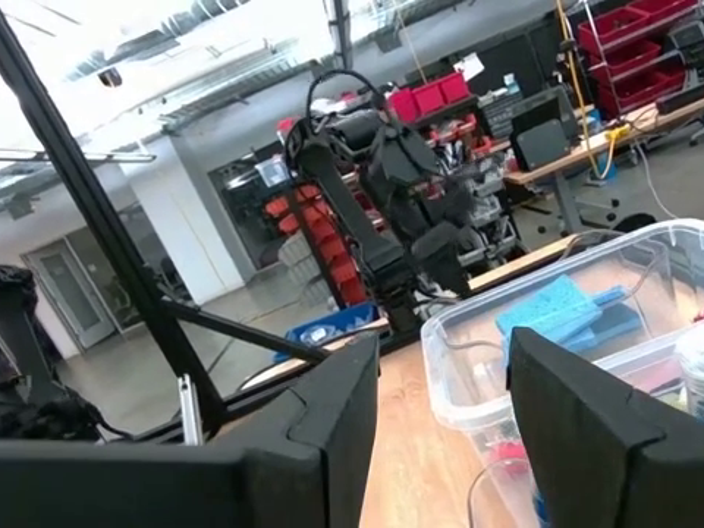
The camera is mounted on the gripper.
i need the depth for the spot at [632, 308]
17.5 inches

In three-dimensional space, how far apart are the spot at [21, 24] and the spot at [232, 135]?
86.1 inches

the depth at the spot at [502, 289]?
18.5 inches

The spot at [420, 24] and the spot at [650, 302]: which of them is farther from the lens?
The spot at [420, 24]

